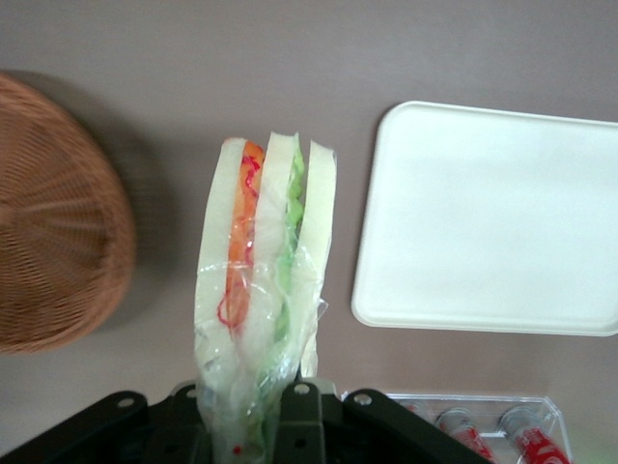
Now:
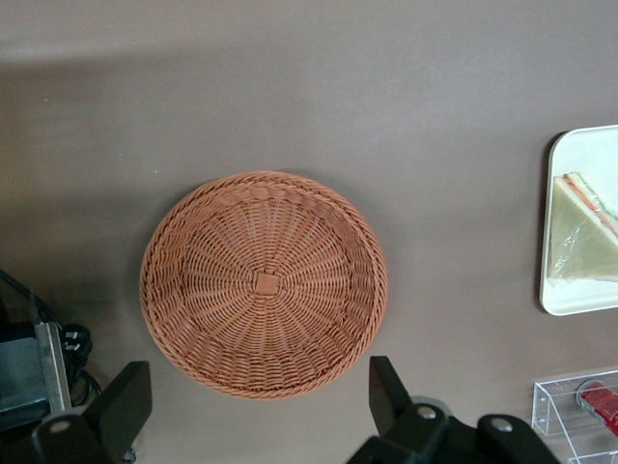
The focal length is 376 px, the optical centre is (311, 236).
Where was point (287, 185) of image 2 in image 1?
out of view
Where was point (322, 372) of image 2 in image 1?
[52, 332]
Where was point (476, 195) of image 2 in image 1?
hidden
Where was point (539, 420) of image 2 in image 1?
hidden
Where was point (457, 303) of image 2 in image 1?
hidden
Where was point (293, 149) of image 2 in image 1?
[34, 44]
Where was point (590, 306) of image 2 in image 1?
[413, 321]
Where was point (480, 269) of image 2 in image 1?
hidden
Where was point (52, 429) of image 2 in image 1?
on the gripper
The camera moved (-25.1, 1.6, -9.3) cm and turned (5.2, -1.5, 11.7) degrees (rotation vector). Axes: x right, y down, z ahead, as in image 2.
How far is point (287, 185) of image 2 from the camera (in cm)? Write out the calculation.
In image 1: out of view, so can't triangulate
Depth ≈ 41.0 cm
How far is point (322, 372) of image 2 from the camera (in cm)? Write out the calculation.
In image 1: (52, 332)
Lens distortion: small
Corrected for the turn = (52, 332) rotated by (-5.2, 1.5, -11.7) degrees = (86, 418)
Shift in x = 86 - 322 = -236 px
Pixels from centre = 86 - 311 = -225 px
Depth = (focal length · move right - pixels from centre · move ahead) / shift = (376 · (-25.1) - (-225) · (-9.3)) / (-236) = (-9437.6 - 2092.5) / (-236) = -11530.1 / (-236) = 48.9 cm
